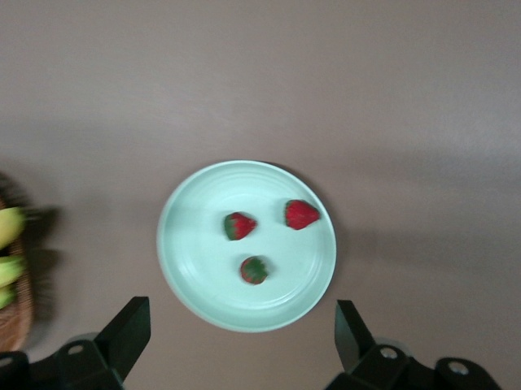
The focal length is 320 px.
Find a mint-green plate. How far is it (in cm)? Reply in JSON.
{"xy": [199, 260], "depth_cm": 38.1}
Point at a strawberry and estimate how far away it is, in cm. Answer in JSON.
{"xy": [301, 214], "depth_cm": 32.8}
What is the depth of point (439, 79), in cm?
31.2
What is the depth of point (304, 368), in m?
0.396
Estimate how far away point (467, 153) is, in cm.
32.1
